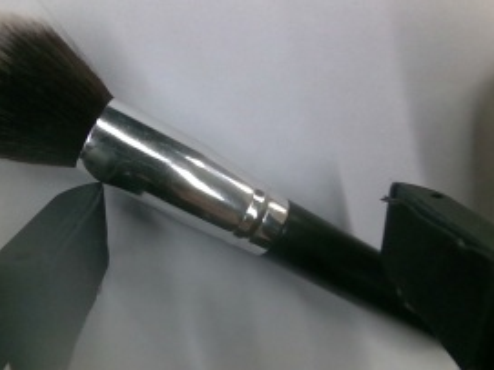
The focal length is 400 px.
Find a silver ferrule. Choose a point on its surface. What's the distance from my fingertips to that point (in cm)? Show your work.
Where the fingertips would meet: pixel (240, 204), depth ≈ 11.2 cm
Silver ferrule: pixel (135, 159), depth ≈ 9.5 cm
Forward = object depth − fingertip depth = 9.5 − 11.2 = -1.7 cm
Right of the fingertips ≈ -2.6 cm
Down from the fingertips ≈ -1.2 cm
Distance = √(forward² + right² + down²) = √((-1.7)² + (-2.6)² + (-1.2)²) = 3.3 cm
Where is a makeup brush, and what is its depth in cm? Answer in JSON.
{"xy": [26, 104], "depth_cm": 9.1}
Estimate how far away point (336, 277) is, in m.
0.110
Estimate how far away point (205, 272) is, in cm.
11.2
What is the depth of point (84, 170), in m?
0.090
